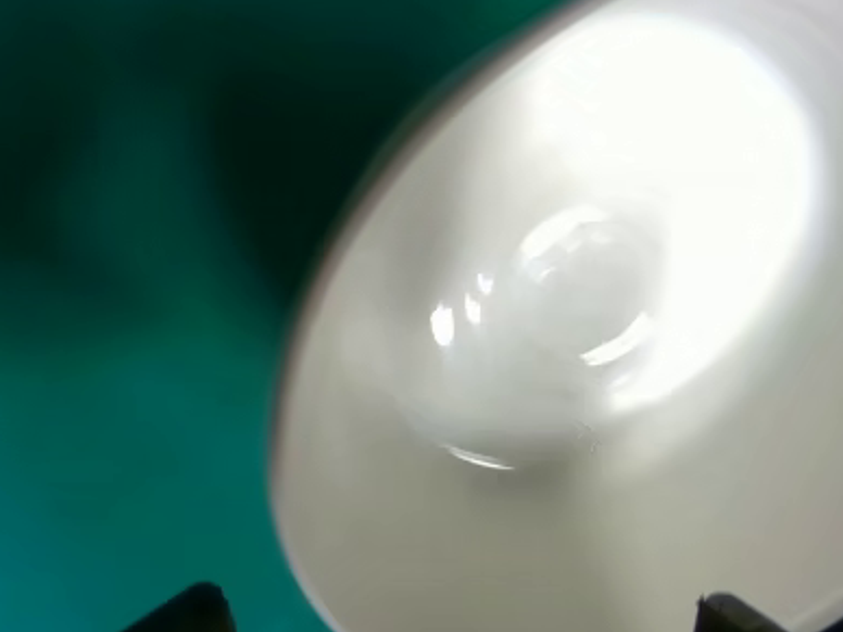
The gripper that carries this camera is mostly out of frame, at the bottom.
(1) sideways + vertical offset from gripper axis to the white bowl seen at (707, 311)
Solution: 4.9 cm to the right and 2.1 cm up
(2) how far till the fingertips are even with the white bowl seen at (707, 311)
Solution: 6.1 cm
